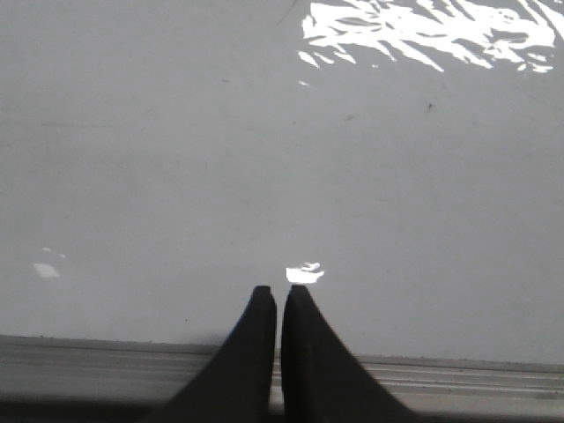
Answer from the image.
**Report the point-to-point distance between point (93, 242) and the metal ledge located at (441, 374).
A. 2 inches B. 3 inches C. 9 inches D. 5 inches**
D

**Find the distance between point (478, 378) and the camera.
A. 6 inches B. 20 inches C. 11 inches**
A

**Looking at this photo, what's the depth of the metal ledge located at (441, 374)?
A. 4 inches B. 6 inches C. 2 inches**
B

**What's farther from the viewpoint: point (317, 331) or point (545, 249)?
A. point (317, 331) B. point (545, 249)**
B

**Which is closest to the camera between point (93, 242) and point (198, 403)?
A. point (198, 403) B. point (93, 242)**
A

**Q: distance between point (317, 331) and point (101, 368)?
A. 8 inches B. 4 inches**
B

